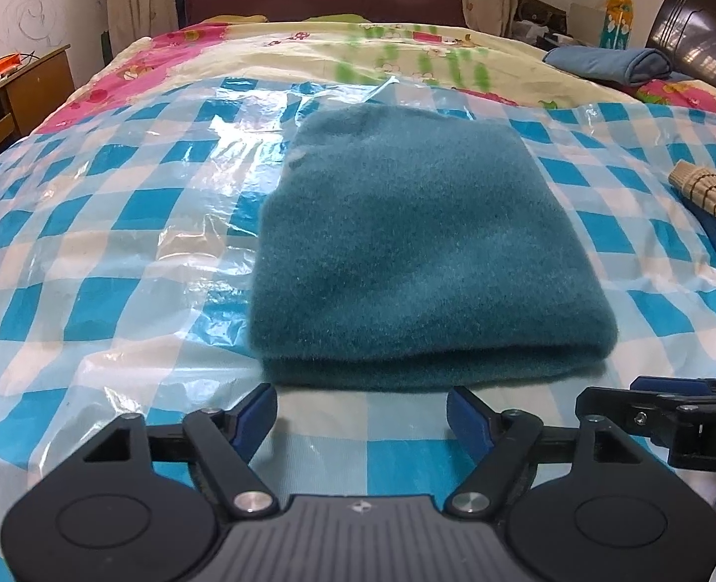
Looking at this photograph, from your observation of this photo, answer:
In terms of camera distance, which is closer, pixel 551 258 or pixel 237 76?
pixel 551 258

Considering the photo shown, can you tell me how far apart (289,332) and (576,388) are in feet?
0.559

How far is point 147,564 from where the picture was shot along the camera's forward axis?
0.124ft

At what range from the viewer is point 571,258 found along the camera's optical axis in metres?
0.196

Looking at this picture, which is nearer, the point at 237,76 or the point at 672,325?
the point at 672,325

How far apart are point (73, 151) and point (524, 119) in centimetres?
65.5

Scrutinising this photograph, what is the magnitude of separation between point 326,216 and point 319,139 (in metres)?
0.104

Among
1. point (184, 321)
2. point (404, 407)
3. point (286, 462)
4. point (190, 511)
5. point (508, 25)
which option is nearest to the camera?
point (190, 511)

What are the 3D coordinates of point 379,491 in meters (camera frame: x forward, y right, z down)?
(0.148, 0.010, 0.089)

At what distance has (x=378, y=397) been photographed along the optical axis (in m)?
0.190

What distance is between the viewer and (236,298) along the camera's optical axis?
23.4cm

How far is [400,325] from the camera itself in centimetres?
18.2

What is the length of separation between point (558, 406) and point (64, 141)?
71.4 centimetres

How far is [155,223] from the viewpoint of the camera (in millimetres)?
276

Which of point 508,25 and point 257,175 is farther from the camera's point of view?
point 508,25

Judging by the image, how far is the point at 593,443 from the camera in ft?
0.239

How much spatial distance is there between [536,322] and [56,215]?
0.433 meters

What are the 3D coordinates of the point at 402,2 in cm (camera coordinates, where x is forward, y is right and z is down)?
(153.7, 23.3, -154.8)

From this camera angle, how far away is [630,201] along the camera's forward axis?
13.51 inches

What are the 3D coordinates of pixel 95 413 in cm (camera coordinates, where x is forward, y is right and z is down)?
(14.3, -13.1, 5.9)

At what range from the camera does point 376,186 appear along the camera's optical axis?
225 mm

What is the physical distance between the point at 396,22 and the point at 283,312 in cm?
205.8

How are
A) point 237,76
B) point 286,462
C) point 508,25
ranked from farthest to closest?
point 508,25 → point 237,76 → point 286,462
